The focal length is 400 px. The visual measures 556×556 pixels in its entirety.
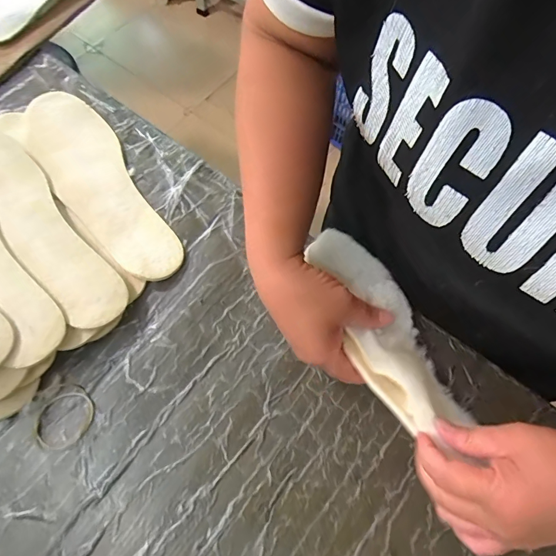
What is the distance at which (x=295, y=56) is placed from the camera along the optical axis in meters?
0.300

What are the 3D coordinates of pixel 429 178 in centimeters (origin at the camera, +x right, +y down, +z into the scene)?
(8.2, -5.4, 21.6)

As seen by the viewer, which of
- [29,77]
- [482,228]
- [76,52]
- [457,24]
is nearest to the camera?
[457,24]

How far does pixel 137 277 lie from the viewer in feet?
1.329

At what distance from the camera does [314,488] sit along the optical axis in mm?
357

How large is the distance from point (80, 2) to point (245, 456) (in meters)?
0.601

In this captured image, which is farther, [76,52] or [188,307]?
[76,52]

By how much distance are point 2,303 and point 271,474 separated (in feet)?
0.926

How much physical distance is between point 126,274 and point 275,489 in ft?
0.810

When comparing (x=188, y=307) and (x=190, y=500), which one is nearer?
(x=190, y=500)

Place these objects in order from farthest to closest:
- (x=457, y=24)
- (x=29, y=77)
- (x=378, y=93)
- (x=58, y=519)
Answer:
(x=29, y=77)
(x=58, y=519)
(x=378, y=93)
(x=457, y=24)

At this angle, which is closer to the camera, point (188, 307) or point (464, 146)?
point (464, 146)

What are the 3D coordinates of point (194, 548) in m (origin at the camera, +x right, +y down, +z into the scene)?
(-0.070, 0.227, 0.337)

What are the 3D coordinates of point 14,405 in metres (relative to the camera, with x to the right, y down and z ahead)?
(-0.231, 0.112, 0.356)

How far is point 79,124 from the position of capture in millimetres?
468

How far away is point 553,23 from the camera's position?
15.6 cm

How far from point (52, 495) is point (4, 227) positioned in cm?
24.9

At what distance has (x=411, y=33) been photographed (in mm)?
203

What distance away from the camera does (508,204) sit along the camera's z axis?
19.5 cm

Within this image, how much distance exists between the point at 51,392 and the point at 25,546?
0.397 feet

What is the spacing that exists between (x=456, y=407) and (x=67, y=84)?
1.856ft

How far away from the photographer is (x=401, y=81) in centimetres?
21.7

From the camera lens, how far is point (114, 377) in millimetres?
382
